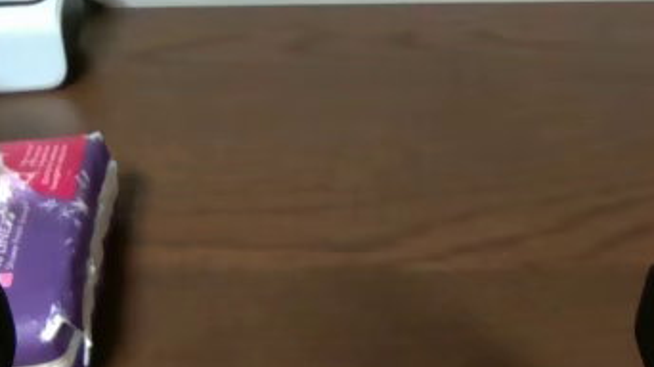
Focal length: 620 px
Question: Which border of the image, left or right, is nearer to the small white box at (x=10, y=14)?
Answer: left

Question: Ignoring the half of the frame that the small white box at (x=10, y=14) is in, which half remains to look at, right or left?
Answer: right

